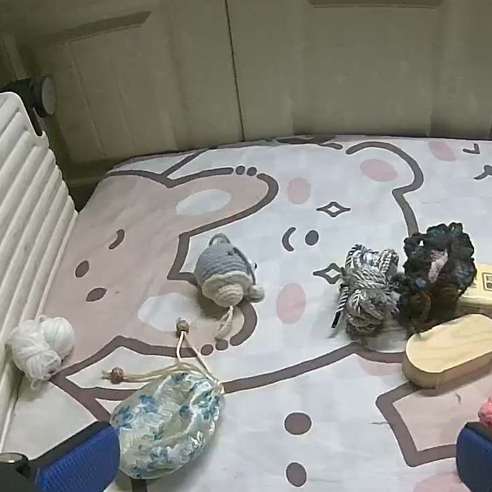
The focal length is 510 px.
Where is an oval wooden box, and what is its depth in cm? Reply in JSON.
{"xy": [454, 353], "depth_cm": 40.8}
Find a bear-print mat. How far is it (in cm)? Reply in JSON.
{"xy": [303, 191], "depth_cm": 59.4}
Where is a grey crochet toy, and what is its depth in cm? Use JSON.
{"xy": [224, 274], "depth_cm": 46.1}
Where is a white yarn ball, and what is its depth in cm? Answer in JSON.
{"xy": [40, 346], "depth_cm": 43.2}
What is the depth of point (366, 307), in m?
0.426
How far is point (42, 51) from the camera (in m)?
0.535
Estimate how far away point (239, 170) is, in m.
0.627
